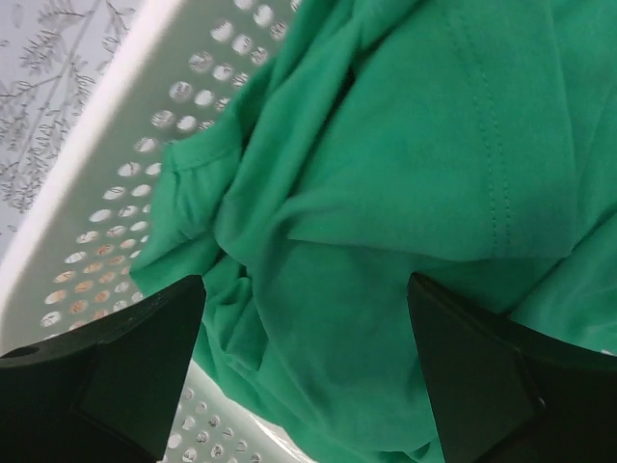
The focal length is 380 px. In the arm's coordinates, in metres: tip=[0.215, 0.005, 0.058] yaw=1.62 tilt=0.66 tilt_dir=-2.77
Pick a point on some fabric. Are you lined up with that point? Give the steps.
Fabric: pixel (431, 137)
Spot straight below the gripper: (305, 284)
Gap right in the picture ≈ 0.043 m
Gap up in the picture ≈ 0.056 m
Picture right, in the arm's axes = (cos(yaw), sin(yaw)) = (cos(1.62), sin(1.62)) = (-0.049, 0.999)
Picture up, in the arm's axes = (-sin(yaw), cos(yaw)) = (-0.999, -0.049)
Move = gap right * picture right + gap up * picture up = 0.043 * (-0.049, 0.999) + 0.056 * (-0.999, -0.049) = (-0.058, 0.040) m
Target = tip + move = (0.215, 0.005) + (-0.058, 0.040) = (0.157, 0.045) m
Length of the move = sqrt((-0.058)^2 + 0.040^2) = 0.070 m
Lined up (within 0.02 m)? 0.070 >= 0.02, so no
